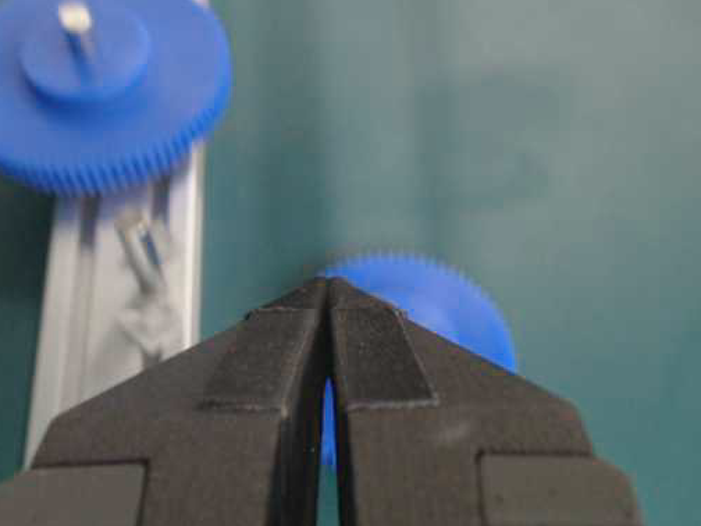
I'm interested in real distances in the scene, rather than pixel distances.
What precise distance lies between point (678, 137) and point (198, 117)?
0.249 meters

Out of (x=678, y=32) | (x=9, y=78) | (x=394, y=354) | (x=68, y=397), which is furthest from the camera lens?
(x=678, y=32)

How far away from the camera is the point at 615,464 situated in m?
0.374

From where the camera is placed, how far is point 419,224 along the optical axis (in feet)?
1.419

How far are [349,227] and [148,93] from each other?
11.3cm

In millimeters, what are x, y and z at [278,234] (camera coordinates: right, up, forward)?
(-35, 14, 427)

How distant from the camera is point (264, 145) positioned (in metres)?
0.453

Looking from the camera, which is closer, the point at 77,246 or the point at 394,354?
the point at 394,354

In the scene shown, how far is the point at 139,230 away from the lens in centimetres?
33.9

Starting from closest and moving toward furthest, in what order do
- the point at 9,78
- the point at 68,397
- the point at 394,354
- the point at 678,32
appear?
1. the point at 394,354
2. the point at 68,397
3. the point at 9,78
4. the point at 678,32

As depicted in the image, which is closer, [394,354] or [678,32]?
[394,354]

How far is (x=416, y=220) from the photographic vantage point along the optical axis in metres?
0.433

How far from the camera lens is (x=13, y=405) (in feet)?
1.245

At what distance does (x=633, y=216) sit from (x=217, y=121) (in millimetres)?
216

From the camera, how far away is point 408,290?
39.5 centimetres

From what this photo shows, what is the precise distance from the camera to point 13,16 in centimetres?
43.3

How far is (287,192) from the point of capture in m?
0.439

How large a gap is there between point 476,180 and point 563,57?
0.099 metres

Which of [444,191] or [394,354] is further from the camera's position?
[444,191]

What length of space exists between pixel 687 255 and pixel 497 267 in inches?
3.69

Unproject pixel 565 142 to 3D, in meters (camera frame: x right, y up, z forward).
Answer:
(0.112, 0.063, 0.459)

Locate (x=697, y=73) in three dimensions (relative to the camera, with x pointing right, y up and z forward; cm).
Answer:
(19.1, 10.5, 48.5)

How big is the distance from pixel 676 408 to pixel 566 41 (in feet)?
0.712
